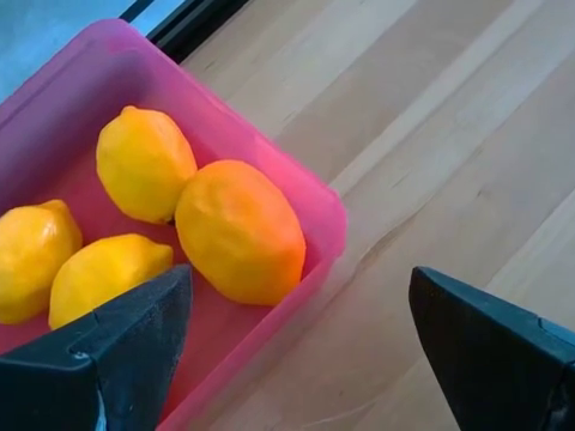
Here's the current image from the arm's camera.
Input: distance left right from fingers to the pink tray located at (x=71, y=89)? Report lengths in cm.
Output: 12.3 cm to the left
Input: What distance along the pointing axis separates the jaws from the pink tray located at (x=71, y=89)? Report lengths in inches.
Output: 5.4 in
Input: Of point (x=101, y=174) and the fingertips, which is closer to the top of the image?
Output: point (x=101, y=174)
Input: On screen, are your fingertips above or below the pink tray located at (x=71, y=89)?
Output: below
